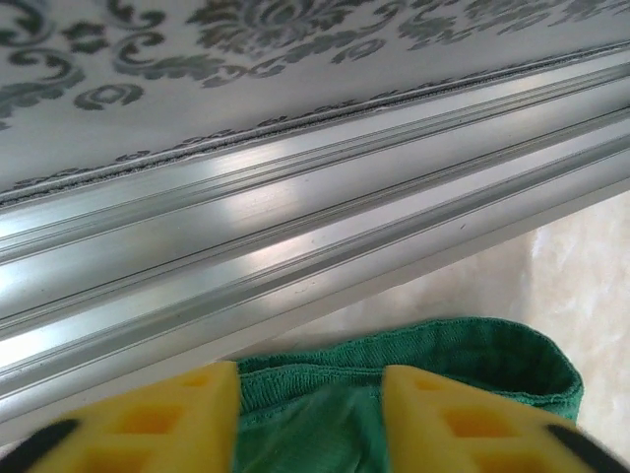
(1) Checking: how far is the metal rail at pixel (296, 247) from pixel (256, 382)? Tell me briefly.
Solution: About 5.2 cm, straight-line.
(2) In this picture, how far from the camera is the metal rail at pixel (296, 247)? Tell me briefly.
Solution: Somewhere near 15.1 cm.
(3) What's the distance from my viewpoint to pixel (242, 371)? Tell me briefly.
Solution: Estimated at 13.1 cm.
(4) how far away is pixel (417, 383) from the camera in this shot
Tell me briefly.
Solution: It's roughly 7.9 cm from the lens.
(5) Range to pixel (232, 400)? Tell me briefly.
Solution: 8.7 cm, roughly.
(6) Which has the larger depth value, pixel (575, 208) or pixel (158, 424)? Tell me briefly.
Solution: Pixel (575, 208) is further.
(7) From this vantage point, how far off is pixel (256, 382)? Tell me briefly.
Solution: Pixel (256, 382) sits about 12.7 cm away.
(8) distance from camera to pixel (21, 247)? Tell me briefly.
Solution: Close to 12.3 cm.
